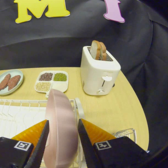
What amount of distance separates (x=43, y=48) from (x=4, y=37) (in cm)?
31.3

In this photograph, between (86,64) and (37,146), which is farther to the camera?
(86,64)

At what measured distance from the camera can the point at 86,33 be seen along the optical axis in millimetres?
475

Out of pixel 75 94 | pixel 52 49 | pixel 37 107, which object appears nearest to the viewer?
pixel 37 107

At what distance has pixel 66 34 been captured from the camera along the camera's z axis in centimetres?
45.8

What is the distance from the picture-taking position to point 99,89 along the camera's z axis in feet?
1.206

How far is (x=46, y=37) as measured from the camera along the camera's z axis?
44.2cm

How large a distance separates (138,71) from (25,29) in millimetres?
1026

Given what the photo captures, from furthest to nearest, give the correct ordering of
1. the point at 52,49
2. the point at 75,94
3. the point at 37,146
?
the point at 52,49 > the point at 75,94 > the point at 37,146

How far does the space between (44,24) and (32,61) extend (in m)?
0.321

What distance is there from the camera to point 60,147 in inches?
3.00

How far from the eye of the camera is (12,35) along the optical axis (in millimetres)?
340

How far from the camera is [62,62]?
60.7 cm

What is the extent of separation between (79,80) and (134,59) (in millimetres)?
588

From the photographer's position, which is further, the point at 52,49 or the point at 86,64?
the point at 52,49

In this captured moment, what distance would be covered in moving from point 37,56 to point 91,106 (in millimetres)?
506

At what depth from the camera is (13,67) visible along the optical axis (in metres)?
0.524

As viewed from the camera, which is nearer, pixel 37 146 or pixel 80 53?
pixel 37 146

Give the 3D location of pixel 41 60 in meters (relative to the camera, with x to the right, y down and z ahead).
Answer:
(-0.295, -0.198, 0.552)

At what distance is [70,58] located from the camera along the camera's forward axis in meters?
0.597

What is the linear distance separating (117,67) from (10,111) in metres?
0.469

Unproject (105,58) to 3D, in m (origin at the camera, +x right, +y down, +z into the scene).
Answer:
(0.089, -0.114, 0.338)

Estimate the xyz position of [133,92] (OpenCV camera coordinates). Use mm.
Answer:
(300, 52, 466)
